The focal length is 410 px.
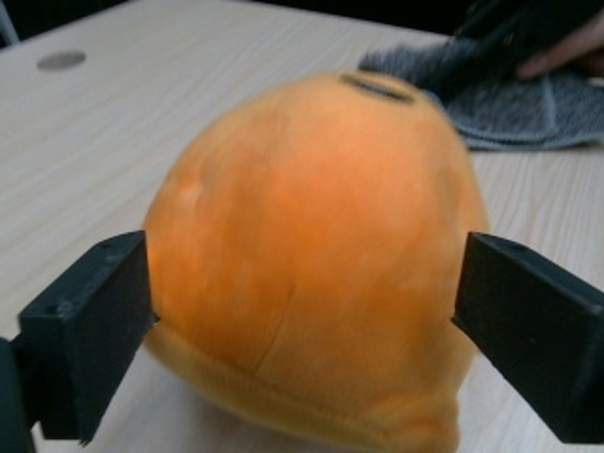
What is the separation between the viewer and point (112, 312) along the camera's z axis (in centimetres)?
7.3

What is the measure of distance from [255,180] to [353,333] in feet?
0.17

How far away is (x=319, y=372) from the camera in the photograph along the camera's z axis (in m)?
0.10

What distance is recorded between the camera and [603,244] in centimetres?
23.9

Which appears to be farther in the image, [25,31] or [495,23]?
[25,31]

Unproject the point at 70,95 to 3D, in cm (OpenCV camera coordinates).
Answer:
(-21.0, -11.9, 35.3)

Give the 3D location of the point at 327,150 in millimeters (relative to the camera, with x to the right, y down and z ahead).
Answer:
(7, -22, 122)

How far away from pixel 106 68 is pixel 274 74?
16.9cm

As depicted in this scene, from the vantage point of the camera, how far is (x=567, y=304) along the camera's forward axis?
72mm

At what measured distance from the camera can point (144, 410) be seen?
0.16 meters

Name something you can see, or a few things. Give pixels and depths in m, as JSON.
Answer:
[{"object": "cloth", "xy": [520, 93], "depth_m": 0.308}, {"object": "plush", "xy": [312, 255], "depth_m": 0.105}]

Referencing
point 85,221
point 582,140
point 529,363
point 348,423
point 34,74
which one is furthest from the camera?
point 34,74

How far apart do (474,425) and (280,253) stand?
0.385ft

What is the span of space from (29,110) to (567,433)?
40.5cm

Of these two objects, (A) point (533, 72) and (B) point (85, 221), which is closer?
(B) point (85, 221)

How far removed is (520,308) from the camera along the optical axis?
8.3 centimetres

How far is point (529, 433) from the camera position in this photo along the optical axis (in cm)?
16.5

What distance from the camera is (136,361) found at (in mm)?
177
